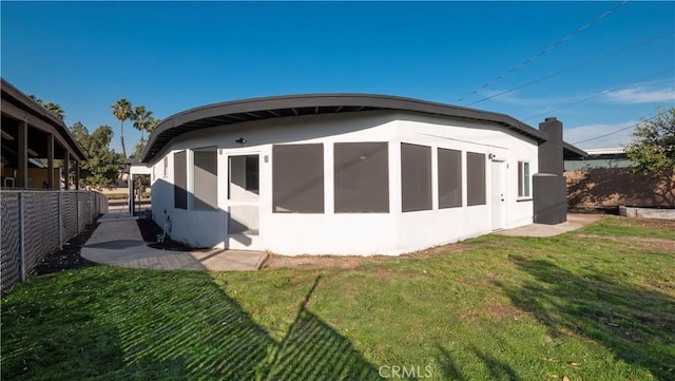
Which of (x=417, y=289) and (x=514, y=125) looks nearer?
(x=417, y=289)

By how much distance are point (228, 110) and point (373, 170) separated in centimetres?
298

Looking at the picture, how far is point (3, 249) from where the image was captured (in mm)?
4176

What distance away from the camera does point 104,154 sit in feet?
111

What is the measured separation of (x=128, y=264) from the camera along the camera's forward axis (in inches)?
235

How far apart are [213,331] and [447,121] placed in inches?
261

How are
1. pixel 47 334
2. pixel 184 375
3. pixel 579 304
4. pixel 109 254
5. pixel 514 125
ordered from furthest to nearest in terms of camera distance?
1. pixel 514 125
2. pixel 109 254
3. pixel 579 304
4. pixel 47 334
5. pixel 184 375

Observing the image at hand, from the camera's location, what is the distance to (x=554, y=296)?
4.20 metres

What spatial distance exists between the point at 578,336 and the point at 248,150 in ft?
20.0

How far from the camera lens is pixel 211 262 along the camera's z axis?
239 inches

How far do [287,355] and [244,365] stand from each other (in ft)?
1.18

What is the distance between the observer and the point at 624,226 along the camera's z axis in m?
10.7

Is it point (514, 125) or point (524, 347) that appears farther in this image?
point (514, 125)

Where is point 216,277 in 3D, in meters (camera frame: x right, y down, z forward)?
(-1.83, 1.31, 5.05)

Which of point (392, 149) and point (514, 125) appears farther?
point (514, 125)

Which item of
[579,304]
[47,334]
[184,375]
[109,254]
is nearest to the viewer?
[184,375]

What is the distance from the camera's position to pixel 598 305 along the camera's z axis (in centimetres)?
385

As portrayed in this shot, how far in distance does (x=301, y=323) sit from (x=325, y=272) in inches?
70.6

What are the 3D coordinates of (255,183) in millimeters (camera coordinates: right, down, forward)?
(-1829, -165, 7465)

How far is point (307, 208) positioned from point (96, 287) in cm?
353

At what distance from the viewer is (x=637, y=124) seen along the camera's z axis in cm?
1285

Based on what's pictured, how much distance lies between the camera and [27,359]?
2.65 meters

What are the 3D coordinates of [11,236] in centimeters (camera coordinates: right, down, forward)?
(-439, 62, 449)
